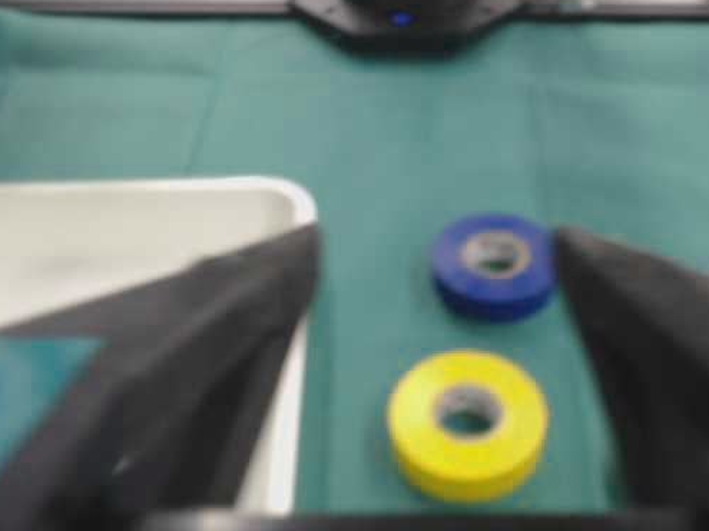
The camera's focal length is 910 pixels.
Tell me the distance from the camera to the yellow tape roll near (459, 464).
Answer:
Around 41.6 centimetres
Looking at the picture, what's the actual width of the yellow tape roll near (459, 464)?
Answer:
Around 7.5 centimetres
